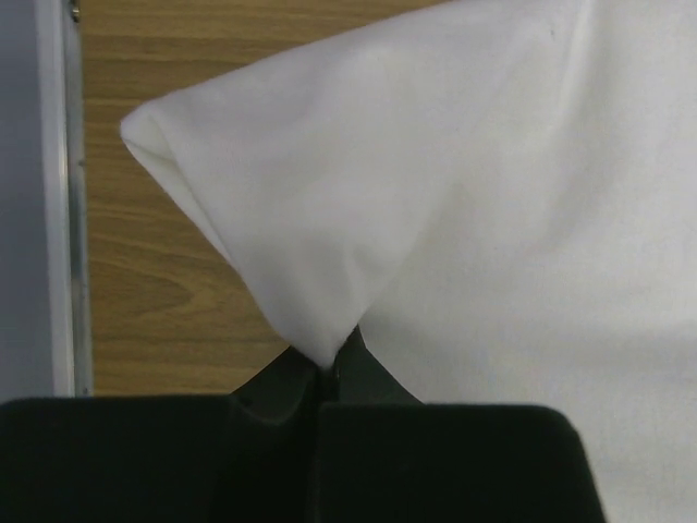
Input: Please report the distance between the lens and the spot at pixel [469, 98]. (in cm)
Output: The depth is 12.9 centimeters.
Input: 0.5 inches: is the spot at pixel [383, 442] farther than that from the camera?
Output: Yes.
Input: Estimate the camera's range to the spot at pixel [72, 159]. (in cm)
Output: The camera is 16.1 centimeters from the spot at pixel [72, 159].
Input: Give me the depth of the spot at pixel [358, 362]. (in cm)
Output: Approximately 9.7 centimeters.
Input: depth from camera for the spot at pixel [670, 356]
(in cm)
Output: 14.1 centimeters or so.
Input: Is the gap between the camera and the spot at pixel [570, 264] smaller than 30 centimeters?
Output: Yes.
